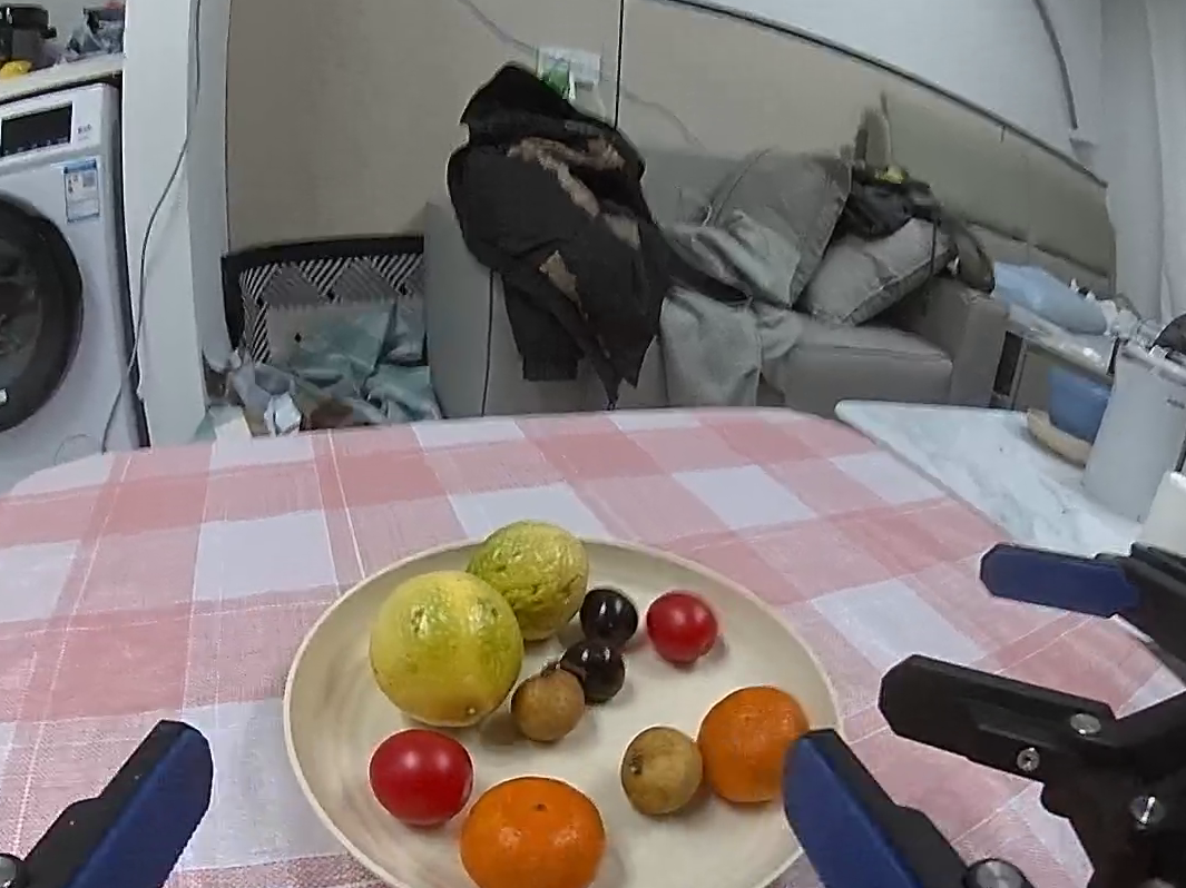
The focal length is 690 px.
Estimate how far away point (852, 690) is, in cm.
26.5
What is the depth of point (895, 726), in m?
0.128
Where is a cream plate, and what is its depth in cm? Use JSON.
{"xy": [670, 874], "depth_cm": 18.7}
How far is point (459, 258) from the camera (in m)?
1.273
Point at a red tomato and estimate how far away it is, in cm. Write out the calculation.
Position in the image: (423, 773)
Edges: (370, 766), (470, 788)
Size in the image = √((470 − 370)² + (788 − 766)²) = 102 px
Actual size ≈ 3.0 cm
Distance = focal length × actual size / size in the image = 690 × 3.0 / 102 = 20.3 cm
